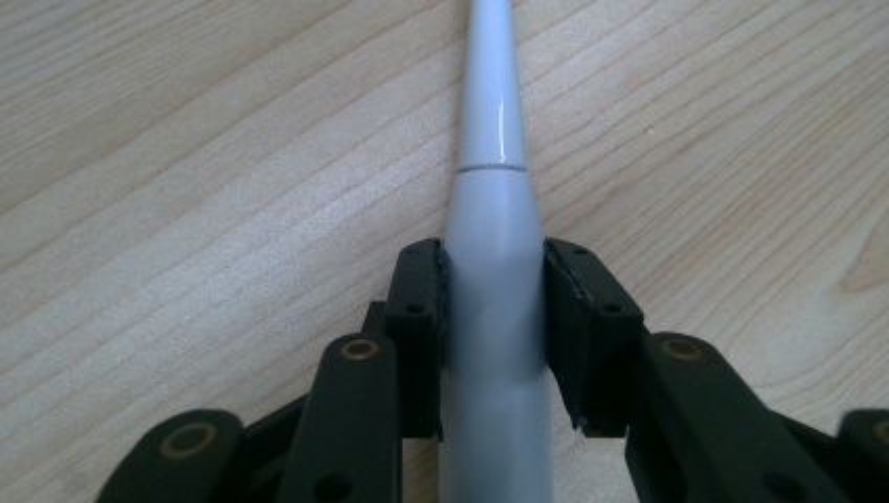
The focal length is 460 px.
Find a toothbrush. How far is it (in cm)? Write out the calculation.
Location: (493, 210)
Endpoints: (447, 251), (541, 251)
Size in the image = 541 - 447 = 94 px
True size ~ 1.9 cm
Distance = focal length * true size / size in the image = 460 * 1.9 / 94 = 9.3 cm
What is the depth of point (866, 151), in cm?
12.3
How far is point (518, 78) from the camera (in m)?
0.106
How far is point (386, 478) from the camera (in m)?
0.048
